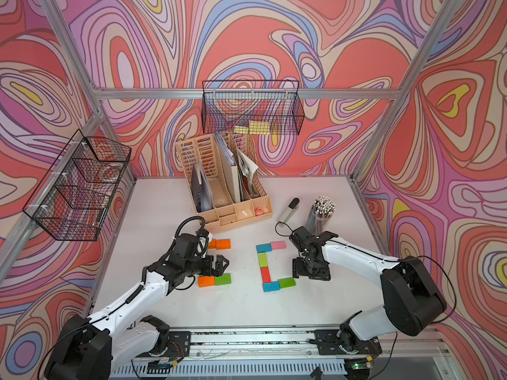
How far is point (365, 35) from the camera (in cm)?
78.9
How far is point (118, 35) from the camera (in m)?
0.782
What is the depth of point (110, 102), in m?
0.954
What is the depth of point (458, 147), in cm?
69.6
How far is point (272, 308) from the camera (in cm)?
82.6
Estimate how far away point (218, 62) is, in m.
0.855
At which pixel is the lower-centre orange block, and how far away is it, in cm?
(203, 282), 86.2 cm
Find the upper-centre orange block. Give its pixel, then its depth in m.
(225, 244), 0.971 m
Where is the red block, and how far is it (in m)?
(266, 275), 0.892 m
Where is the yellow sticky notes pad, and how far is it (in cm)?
(249, 129), 86.7 cm
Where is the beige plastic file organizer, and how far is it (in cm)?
(227, 191), 105.1 cm
